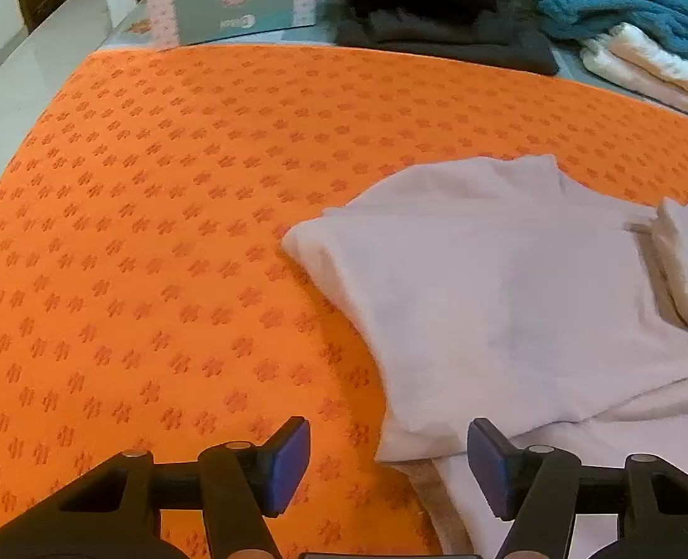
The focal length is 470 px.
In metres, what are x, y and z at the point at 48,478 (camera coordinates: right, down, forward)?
(-0.152, 0.095, 0.187)

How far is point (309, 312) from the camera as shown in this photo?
0.25 metres

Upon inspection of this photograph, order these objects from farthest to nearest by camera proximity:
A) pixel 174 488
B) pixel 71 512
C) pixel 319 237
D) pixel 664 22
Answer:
pixel 664 22
pixel 319 237
pixel 174 488
pixel 71 512

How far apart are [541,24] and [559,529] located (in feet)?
1.75

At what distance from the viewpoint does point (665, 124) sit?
393 mm

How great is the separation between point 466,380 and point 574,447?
0.230 ft

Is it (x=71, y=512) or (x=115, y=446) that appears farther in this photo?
(x=115, y=446)

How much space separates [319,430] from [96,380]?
121 millimetres

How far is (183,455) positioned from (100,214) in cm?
17.0

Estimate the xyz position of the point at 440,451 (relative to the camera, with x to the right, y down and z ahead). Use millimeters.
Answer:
(39, 70, 181)

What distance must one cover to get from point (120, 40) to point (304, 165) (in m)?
0.30

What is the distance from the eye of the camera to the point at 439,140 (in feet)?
1.09

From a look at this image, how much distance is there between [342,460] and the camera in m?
0.21

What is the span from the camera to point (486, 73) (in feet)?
1.30

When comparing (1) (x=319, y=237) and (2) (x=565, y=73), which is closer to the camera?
(1) (x=319, y=237)

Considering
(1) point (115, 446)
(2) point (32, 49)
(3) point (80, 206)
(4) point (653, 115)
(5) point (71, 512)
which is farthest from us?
(2) point (32, 49)

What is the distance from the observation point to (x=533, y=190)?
0.971 feet

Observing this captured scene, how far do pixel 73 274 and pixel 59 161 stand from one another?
0.12 m

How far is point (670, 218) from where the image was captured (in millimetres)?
252

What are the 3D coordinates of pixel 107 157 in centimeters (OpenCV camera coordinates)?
(-17.5, -9.1, 30.9)

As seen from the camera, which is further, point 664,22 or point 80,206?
point 664,22

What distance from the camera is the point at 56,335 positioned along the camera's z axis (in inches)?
9.07

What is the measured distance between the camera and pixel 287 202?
291 millimetres
